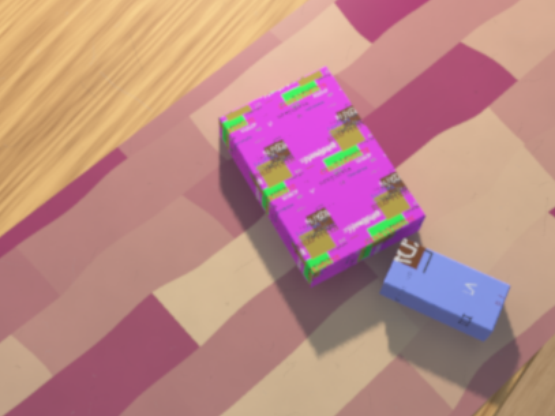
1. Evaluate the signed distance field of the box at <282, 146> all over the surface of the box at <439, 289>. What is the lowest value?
approximately 0.005 metres
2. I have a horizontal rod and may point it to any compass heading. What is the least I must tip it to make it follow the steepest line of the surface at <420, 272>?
approximately 0 degrees
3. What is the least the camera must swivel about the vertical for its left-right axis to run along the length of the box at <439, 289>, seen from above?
approximately 25 degrees
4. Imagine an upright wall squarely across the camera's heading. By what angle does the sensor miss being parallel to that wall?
approximately 67 degrees
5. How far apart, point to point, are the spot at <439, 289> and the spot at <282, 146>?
approximately 0.129 metres
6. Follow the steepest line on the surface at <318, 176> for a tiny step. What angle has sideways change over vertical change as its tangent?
approximately 90 degrees
